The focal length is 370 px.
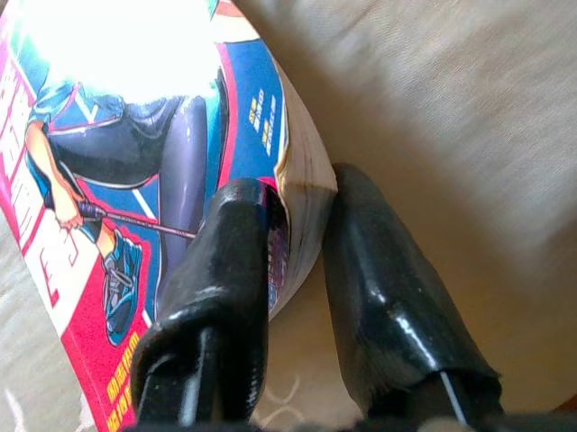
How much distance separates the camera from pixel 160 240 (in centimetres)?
13.0

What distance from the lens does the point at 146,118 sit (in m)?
0.13

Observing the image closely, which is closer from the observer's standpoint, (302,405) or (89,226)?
(302,405)

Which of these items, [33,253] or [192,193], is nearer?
[192,193]

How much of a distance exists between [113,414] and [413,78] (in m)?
0.16

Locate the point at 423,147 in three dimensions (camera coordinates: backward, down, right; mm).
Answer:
(-100, -19, 39)

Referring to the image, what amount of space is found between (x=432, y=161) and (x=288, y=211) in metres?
0.05

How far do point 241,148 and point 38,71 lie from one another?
12.3 centimetres

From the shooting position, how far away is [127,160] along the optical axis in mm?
138

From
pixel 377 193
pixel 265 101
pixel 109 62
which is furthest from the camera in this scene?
pixel 109 62

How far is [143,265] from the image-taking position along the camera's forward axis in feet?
0.44

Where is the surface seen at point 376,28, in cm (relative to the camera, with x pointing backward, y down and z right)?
(-11.0, -5.8, 2.8)

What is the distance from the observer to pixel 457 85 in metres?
0.10

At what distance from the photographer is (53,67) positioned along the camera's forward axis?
158 mm

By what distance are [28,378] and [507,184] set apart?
0.22m

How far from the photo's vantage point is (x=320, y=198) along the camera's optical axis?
0.261 feet

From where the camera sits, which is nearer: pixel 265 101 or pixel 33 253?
pixel 265 101

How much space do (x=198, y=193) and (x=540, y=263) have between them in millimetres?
98

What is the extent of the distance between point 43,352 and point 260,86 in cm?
16.9

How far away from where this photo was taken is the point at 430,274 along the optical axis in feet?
0.20

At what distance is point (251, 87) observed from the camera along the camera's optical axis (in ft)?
0.35

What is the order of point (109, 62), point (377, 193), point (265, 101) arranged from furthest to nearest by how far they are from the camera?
1. point (109, 62)
2. point (265, 101)
3. point (377, 193)

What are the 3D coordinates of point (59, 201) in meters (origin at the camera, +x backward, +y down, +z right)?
(-0.160, -0.005, -0.102)
